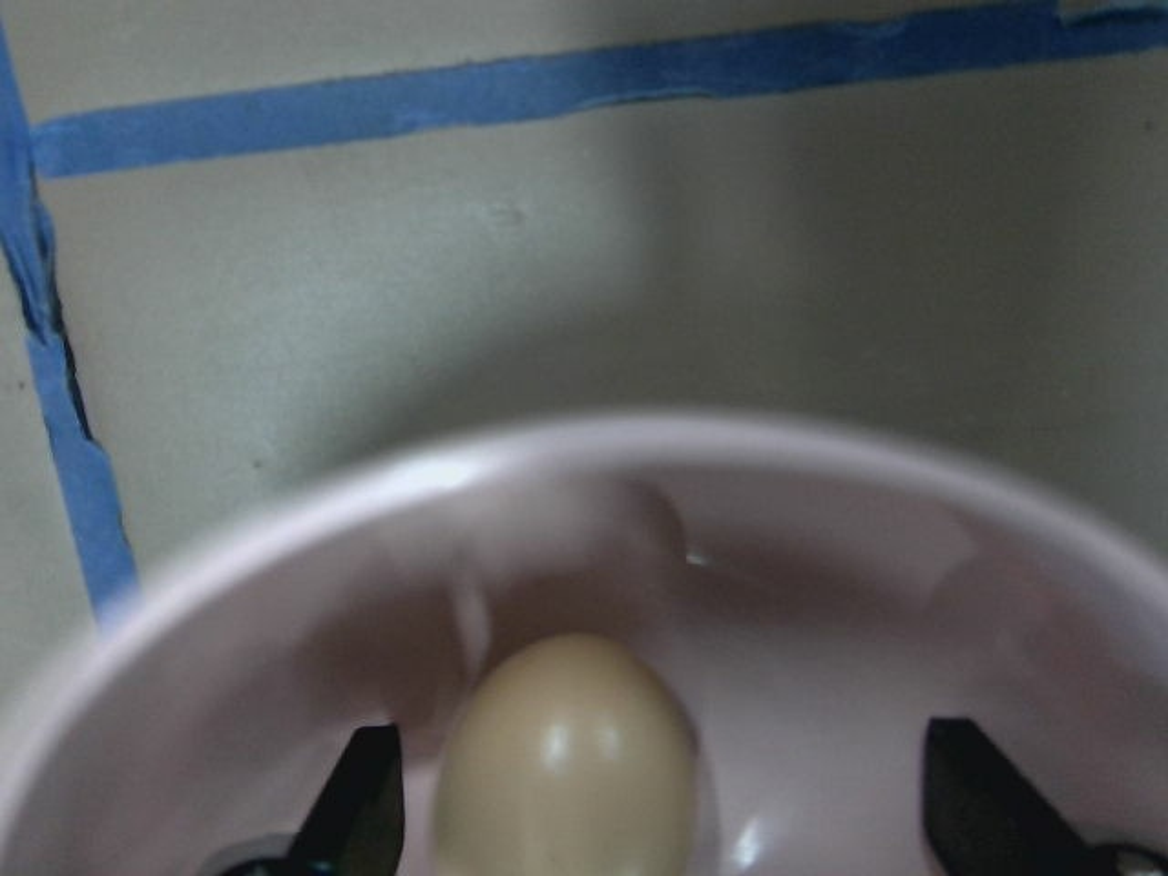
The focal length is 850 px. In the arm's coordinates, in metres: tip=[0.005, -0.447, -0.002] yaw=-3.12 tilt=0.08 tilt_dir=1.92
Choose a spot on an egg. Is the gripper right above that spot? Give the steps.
Egg: pixel (566, 756)
Spot straight below the gripper: (654, 744)
Error right in the picture ≈ -0.017 m
Error up in the picture ≈ 0.014 m
Picture right, in the arm's axes = (cos(yaw), sin(yaw)) = (cos(-3.12), sin(-3.12)) = (-1.000, -0.022)
Picture up, in the arm's axes = (-sin(yaw), cos(yaw)) = (0.022, -1.000)
Move = error right · picture right + error up · picture up = -0.017 · (-1.000, -0.022) + 0.014 · (0.022, -1.000) = (0.017, -0.014) m
Target = tip + move = (0.005, -0.447) + (0.017, -0.014) = (0.022, -0.461) m
Distance to move = √(0.017² + (-0.014)²) = 0.022 m
Lined up (within 0.02 m)? 0.022 ≥ 0.02, so no
